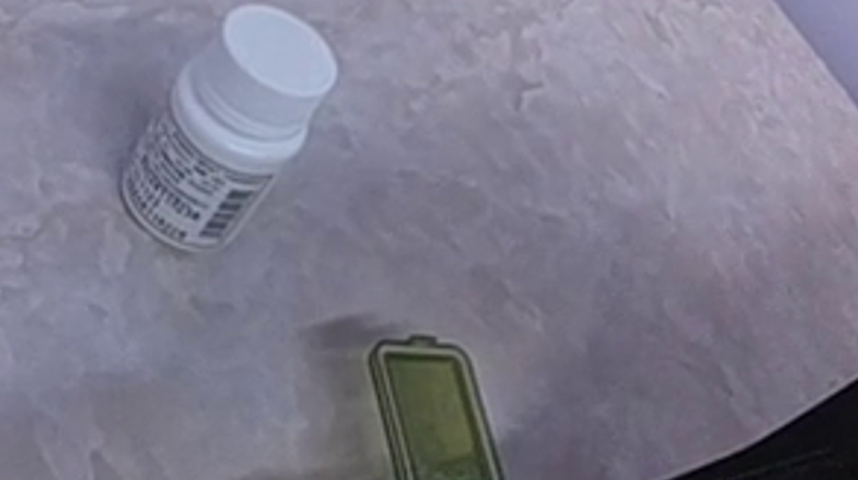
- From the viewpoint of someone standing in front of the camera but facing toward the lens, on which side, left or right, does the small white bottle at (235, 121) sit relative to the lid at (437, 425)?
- Right
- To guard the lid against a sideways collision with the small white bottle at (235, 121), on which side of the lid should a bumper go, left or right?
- Left
